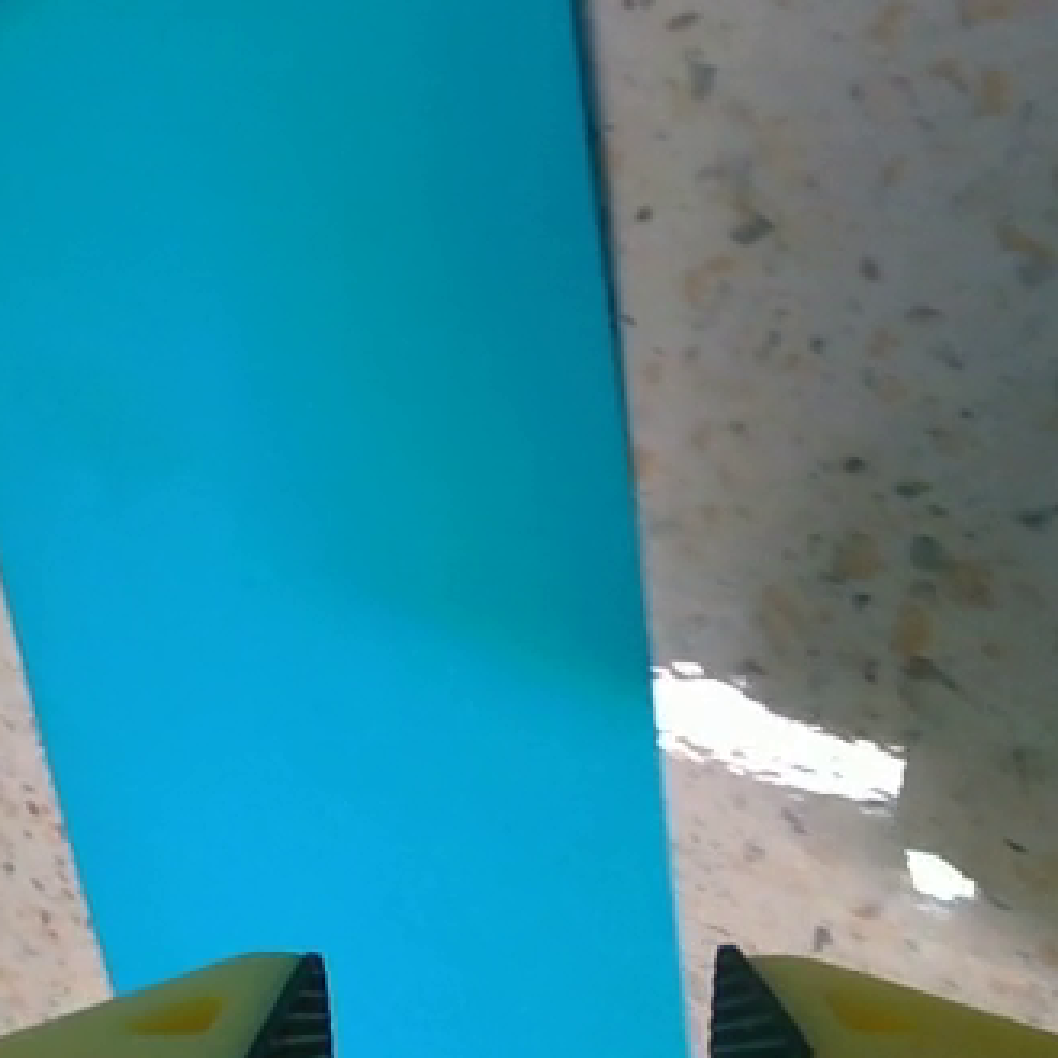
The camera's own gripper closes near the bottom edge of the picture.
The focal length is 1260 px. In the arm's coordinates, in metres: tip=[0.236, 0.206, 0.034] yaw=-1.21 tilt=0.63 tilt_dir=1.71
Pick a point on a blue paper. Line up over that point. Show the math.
Blue paper: at (223, 33)
Going straight down, the gripper lands at: (703, 842)
Gap right in the image ~ -0.053 m
Gap up in the image ~ 0.071 m
Image right, in the arm's axes = (cos(yaw), sin(yaw)) = (cos(-1.21), sin(-1.21)) = (0.353, -0.936)
Image up, in the arm's axes = (-sin(yaw), cos(yaw)) = (0.936, 0.353)
Move = gap right * image right + gap up * image up = -0.053 * (0.353, -0.936) + 0.071 * (0.936, 0.353) = (0.048, 0.075) m
New position = tip + move = (0.236, 0.206) + (0.048, 0.075) = (0.284, 0.281) m
Distance to move = sqrt(0.048**2 + 0.075**2) = 0.089 m
Lined up already (within 0.02 m)? 0.089 >= 0.02, so no
